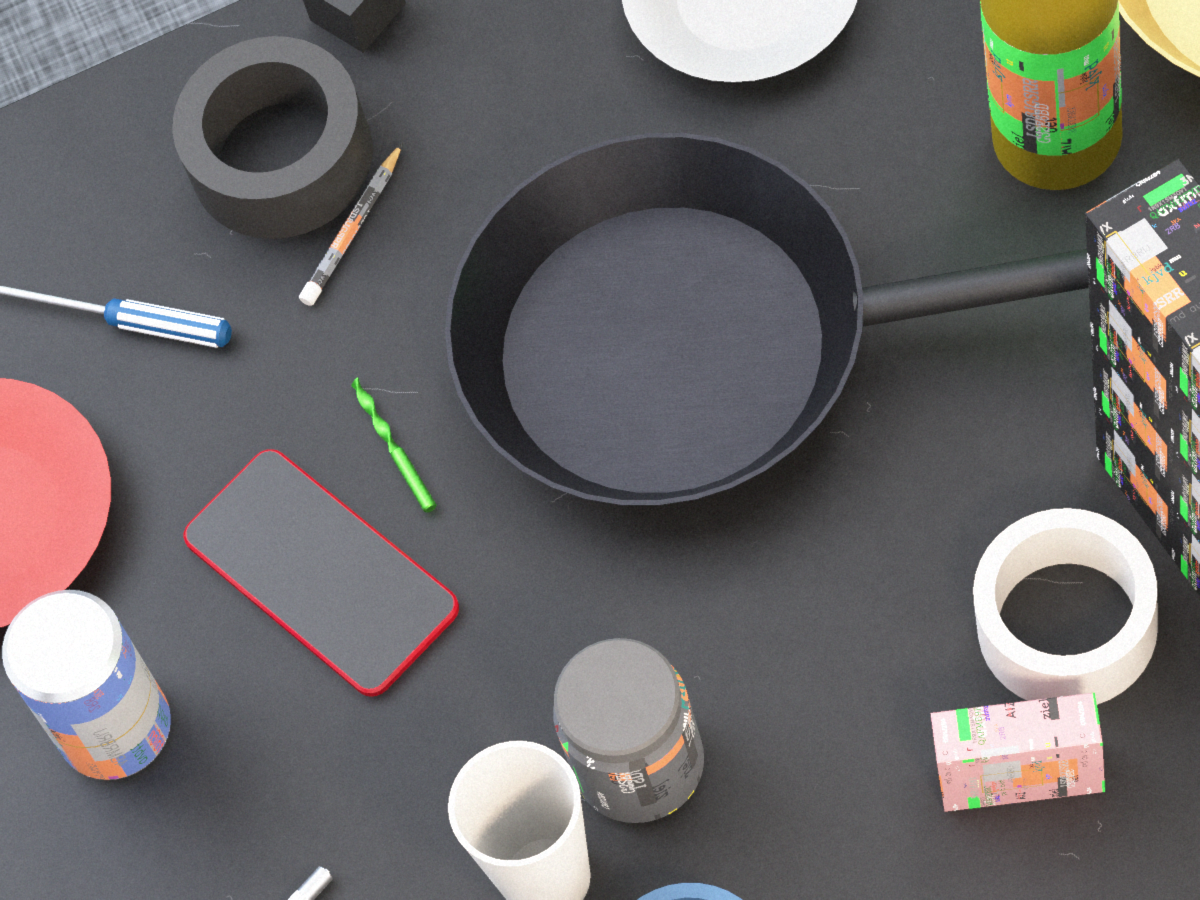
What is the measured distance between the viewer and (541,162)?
2.351 metres

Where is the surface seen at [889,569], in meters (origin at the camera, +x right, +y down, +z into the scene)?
(0.162, 0.067, 2.205)

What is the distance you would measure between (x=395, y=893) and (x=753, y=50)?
1.838 ft

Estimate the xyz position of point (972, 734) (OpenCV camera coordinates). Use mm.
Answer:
(196, 150, 2077)

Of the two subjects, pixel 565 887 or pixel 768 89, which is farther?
pixel 768 89

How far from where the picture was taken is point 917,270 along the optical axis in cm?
228.6

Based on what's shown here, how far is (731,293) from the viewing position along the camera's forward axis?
2.291 m

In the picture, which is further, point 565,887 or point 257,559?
point 257,559

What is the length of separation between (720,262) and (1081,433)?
0.237m

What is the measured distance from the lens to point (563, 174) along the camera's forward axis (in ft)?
7.549

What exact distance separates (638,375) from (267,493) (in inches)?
8.83

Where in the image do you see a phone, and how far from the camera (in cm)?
(321, 572), 224.3 cm

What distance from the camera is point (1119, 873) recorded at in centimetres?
211.0

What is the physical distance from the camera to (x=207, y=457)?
2.294 metres

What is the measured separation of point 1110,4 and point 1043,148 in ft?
0.418

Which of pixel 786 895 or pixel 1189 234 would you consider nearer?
pixel 1189 234

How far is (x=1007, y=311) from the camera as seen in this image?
2266mm

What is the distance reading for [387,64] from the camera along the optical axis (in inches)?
94.34
